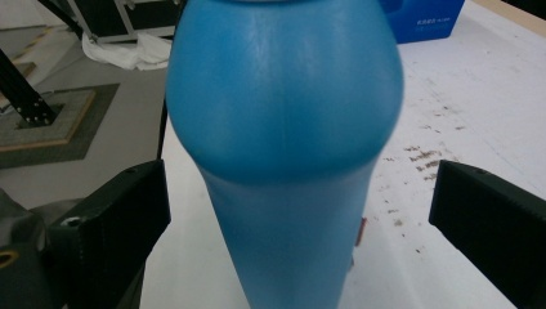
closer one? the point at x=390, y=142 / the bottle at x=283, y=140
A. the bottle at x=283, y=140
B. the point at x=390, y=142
A.

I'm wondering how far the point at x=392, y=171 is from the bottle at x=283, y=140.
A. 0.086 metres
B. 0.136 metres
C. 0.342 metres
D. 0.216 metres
D.

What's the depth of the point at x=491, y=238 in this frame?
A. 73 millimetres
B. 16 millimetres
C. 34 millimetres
A.

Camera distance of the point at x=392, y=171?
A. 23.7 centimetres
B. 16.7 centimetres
A.

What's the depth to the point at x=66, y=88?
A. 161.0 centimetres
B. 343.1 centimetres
A.

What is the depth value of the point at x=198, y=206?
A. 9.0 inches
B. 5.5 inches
A.

